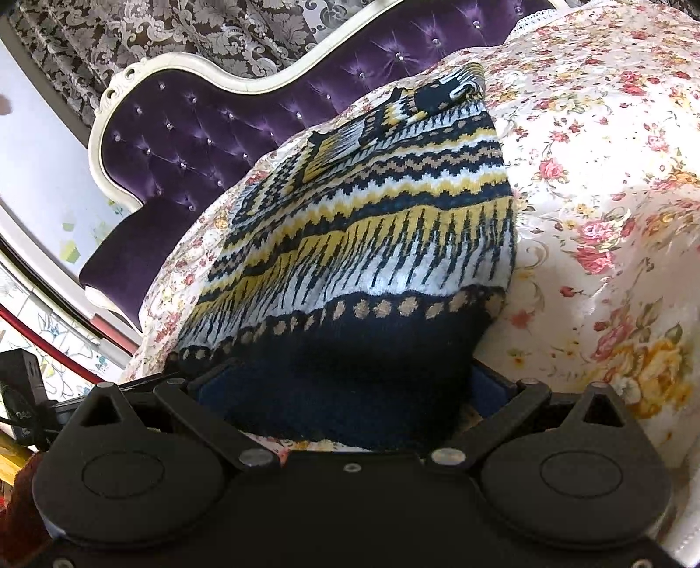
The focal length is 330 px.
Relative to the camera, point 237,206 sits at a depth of 0.50 meters.
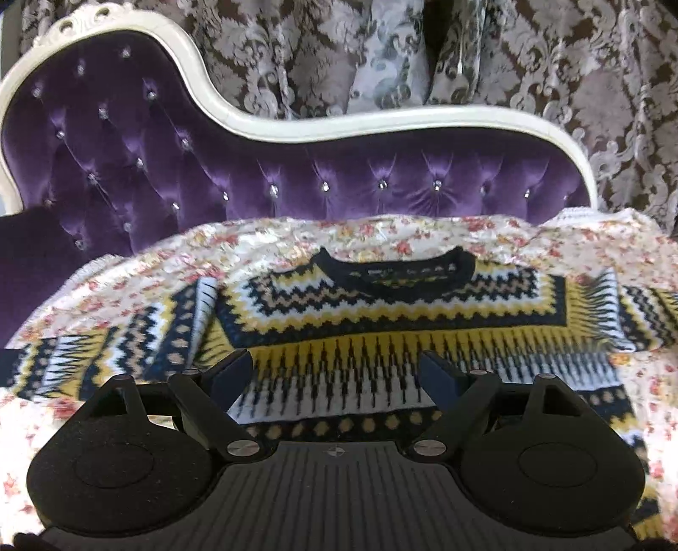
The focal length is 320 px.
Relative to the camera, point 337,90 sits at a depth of 0.46 meters.
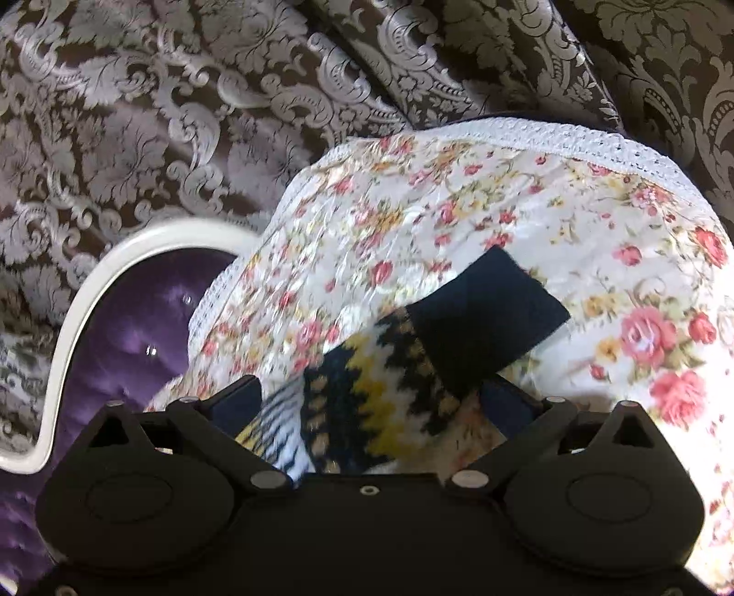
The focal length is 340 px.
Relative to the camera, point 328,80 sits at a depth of 0.33 meters.
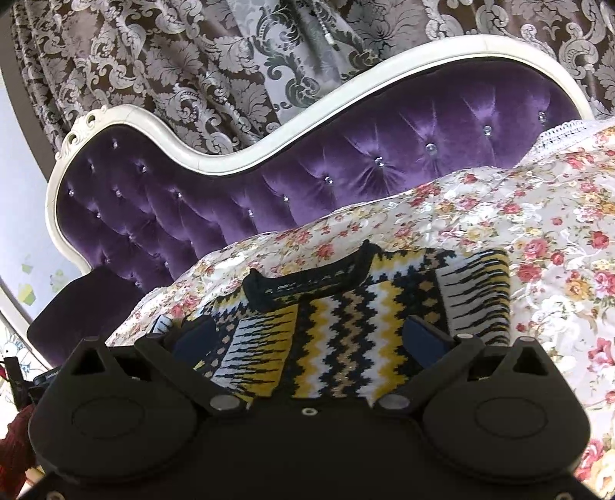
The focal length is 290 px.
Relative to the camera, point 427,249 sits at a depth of 0.26 meters.
